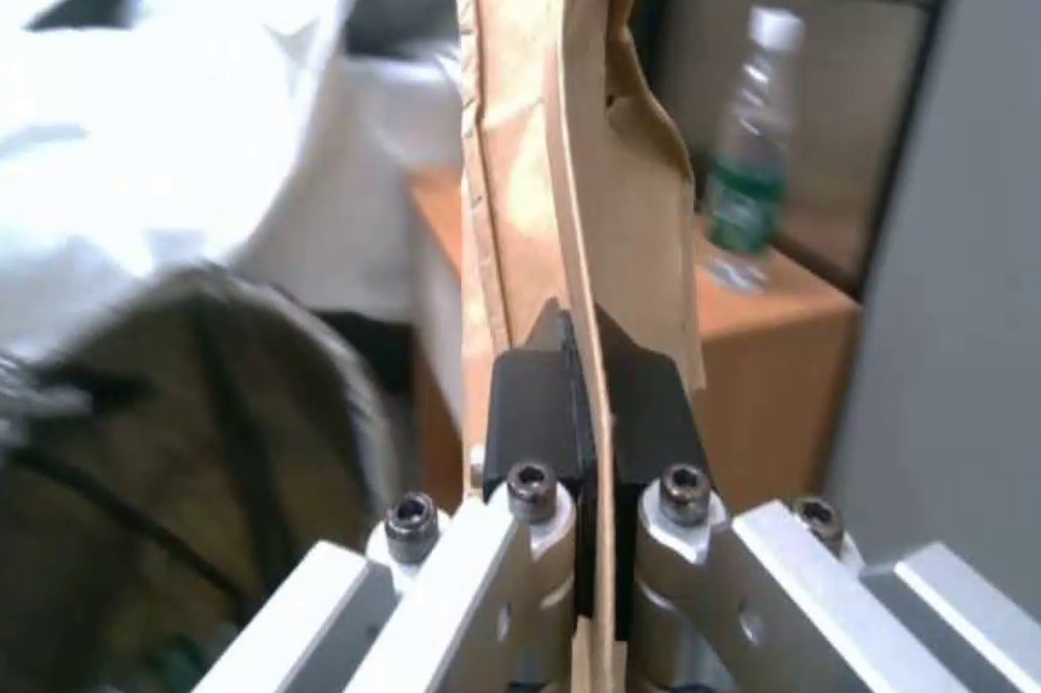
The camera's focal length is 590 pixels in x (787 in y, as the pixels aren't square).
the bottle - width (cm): 5.8
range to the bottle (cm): 50.7
